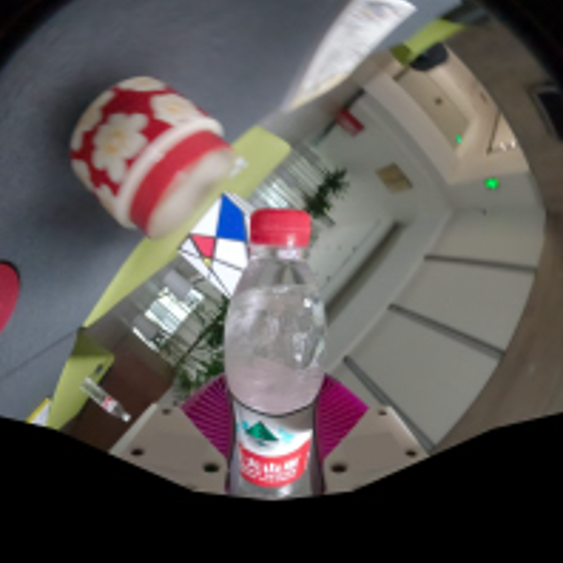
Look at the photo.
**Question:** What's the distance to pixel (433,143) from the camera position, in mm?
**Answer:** 3511 millimeters

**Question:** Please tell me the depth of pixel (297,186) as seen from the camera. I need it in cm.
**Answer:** 623.3 centimeters

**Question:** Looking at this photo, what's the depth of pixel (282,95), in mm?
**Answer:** 345 millimeters

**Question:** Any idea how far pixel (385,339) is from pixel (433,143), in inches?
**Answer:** 148.0 inches

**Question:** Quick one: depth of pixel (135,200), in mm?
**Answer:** 109 millimeters

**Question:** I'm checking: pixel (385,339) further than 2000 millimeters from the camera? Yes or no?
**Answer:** yes

